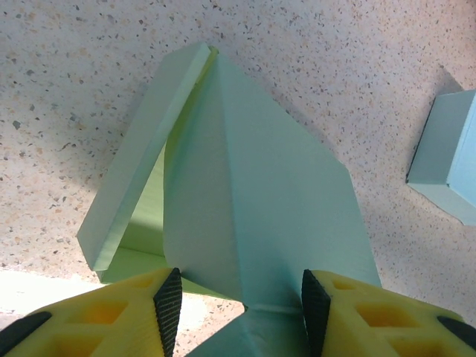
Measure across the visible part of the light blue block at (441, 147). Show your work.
True size ≈ 13.0 cm
Opposite edges: (441, 95), (441, 208)
Size in pixels = 208 - 95 = 113 px
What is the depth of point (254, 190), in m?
0.112
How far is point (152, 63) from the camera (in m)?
0.181
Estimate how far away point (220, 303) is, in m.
0.224
